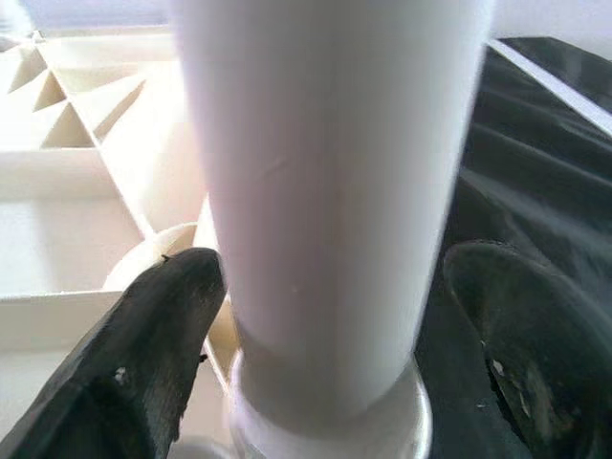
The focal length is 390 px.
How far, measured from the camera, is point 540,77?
517 mm

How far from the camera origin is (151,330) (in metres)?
0.064

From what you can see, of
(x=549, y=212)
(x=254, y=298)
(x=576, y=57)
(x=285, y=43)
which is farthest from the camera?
(x=576, y=57)

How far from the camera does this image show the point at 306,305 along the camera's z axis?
0.060 meters

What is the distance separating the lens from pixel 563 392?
61mm

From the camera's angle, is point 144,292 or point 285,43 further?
point 144,292

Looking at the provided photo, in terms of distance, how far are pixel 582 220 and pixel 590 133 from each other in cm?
17.9

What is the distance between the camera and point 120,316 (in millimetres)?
64

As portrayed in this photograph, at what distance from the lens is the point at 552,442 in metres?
0.062

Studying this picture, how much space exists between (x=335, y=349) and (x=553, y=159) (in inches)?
13.09

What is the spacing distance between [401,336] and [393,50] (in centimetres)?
4.7

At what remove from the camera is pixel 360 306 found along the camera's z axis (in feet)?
0.200

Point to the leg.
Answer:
(326, 191)

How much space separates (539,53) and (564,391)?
1.908ft

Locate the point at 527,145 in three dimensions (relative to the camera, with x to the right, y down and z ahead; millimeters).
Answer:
(196, -70, 339)

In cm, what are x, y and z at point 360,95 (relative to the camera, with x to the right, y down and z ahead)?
(0.6, -1.5, 4.5)

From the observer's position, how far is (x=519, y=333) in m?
0.070

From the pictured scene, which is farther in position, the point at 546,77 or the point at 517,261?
the point at 546,77
